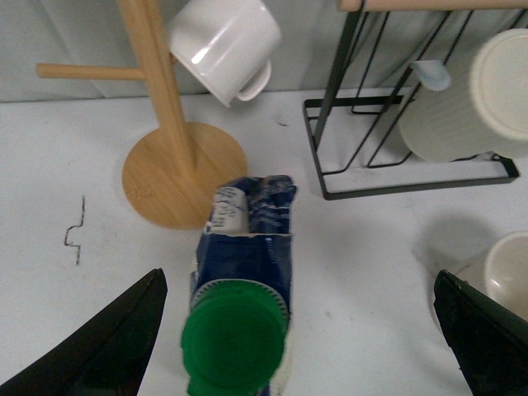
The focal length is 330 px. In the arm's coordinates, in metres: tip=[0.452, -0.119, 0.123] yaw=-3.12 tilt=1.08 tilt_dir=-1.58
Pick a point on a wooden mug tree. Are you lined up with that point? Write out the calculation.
Wooden mug tree: pixel (176, 165)
Where the gripper would land, going straight down: (292, 272)
Gap right in the image ≈ -0.078 m
Gap up in the image ≈ 0.154 m
Image right, in the arm's axes = (cos(yaw), sin(yaw)) = (cos(-3.12), sin(-3.12)) = (-1.000, -0.022)
Image up, in the arm's axes = (-sin(yaw), cos(yaw)) = (0.022, -1.000)
Move = gap right × image right + gap up × image up = -0.078 × (-1.000, -0.022) + 0.154 × (0.022, -1.000) = (0.081, -0.152) m
Target = tip + move = (0.452, -0.119) + (0.081, -0.152) = (0.533, -0.271) m
Distance to move = √(0.081² + (-0.152)²) = 0.172 m
Lined up (within 0.02 m)? 0.172 ≥ 0.02, so no
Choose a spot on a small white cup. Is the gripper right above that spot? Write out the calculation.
Small white cup: pixel (227, 45)
Where the gripper would land, going straight down: (292, 272)
Gap right in the image ≈ -0.031 m
Gap up in the image ≈ 0.167 m
Image right, in the arm's axes = (cos(yaw), sin(yaw)) = (cos(-3.12), sin(-3.12)) = (-1.000, -0.022)
Image up, in the arm's axes = (-sin(yaw), cos(yaw)) = (0.022, -1.000)
Move = gap right × image right + gap up × image up = -0.031 × (-1.000, -0.022) + 0.167 × (0.022, -1.000) = (0.035, -0.166) m
Target = tip + move = (0.452, -0.119) + (0.035, -0.166) = (0.487, -0.285) m
Distance to move = √(0.035² + (-0.166)²) = 0.170 m
Lined up (within 0.02 m)? 0.170 ≥ 0.02, so no
